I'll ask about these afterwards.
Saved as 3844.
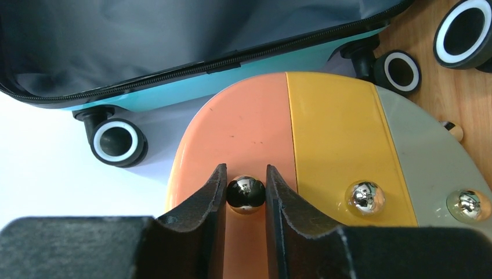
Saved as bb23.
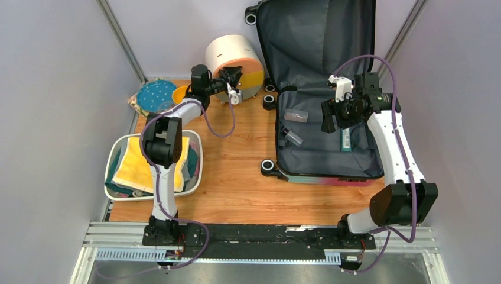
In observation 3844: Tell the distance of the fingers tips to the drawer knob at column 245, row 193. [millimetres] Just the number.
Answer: 27
